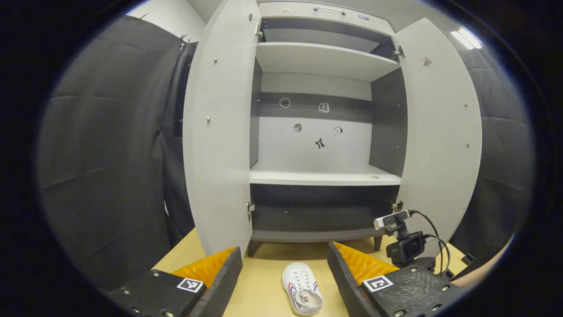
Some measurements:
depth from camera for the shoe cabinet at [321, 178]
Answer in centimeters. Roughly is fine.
I'd say 45 cm.
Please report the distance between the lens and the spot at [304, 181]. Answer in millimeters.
428 mm, roughly.
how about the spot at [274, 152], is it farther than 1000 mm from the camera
no
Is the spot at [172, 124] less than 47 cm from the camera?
no
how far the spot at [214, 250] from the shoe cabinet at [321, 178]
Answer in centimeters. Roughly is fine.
Around 34 cm.
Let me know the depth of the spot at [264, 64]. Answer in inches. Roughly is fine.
21 in, roughly.
